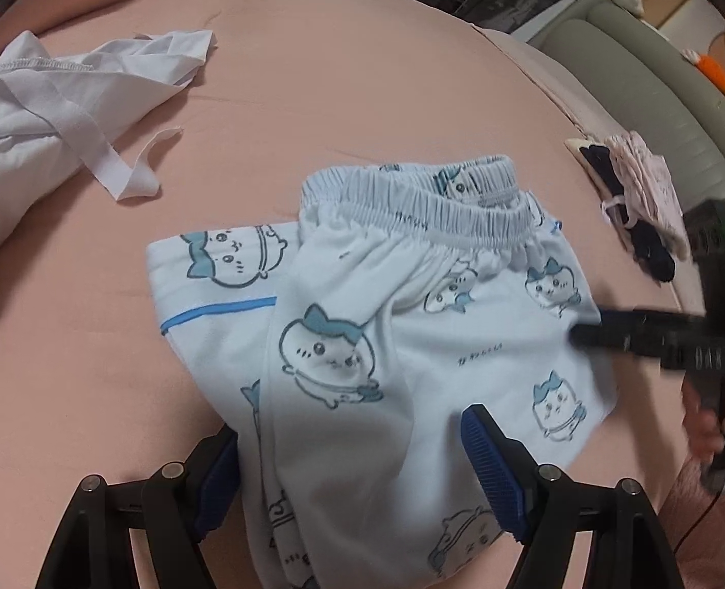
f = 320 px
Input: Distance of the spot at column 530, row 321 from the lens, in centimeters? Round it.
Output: 16 centimeters
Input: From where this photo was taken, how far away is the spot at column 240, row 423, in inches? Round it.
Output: 4 inches
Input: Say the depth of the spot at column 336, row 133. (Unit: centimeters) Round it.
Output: 20 centimeters
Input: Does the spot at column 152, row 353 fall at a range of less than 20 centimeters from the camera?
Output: yes
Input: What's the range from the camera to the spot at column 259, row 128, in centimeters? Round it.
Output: 18 centimeters
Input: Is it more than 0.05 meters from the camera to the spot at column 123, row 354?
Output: yes
